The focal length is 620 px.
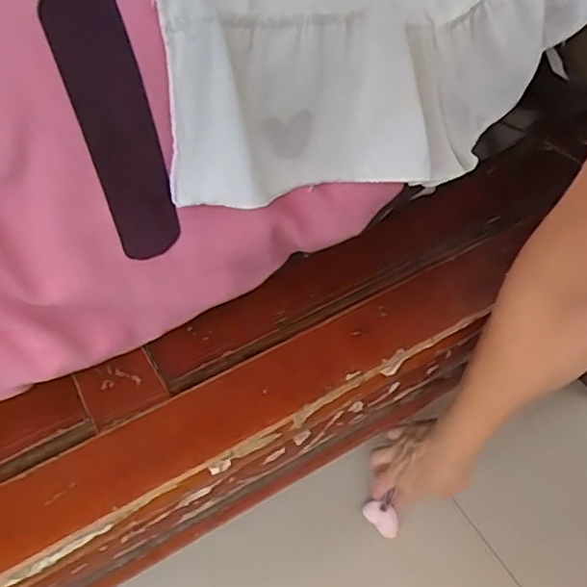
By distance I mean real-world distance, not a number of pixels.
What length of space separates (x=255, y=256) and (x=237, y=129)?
106 millimetres

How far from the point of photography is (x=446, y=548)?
0.765 m

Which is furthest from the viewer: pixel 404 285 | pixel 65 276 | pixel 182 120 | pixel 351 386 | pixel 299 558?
pixel 299 558

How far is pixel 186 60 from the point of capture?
29.3 cm

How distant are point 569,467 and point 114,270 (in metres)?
0.616

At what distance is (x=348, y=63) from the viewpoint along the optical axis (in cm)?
35.5

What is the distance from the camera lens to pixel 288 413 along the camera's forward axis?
41.9 centimetres

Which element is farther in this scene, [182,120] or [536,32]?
[536,32]

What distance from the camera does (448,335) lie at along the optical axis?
46.1 cm

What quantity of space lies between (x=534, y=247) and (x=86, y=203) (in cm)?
25.3

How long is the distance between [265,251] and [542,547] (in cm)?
55.2

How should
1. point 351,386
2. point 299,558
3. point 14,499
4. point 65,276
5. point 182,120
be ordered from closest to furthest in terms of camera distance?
point 182,120 < point 65,276 < point 14,499 < point 351,386 < point 299,558

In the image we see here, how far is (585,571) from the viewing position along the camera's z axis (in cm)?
72.0

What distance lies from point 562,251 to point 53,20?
282 millimetres

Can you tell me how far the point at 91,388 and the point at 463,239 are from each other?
0.320 m

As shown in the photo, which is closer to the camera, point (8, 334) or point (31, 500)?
point (8, 334)

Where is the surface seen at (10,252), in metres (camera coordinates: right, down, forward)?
(-0.147, -0.021, 0.319)

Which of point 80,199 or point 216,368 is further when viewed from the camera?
point 216,368

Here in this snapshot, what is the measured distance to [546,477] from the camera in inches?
28.98

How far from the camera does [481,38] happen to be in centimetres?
43.2

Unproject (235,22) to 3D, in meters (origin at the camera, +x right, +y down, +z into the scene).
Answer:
(-0.028, -0.131, 0.298)

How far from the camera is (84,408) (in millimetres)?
426

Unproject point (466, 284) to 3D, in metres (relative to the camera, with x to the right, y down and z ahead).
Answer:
(0.139, -0.007, 0.494)
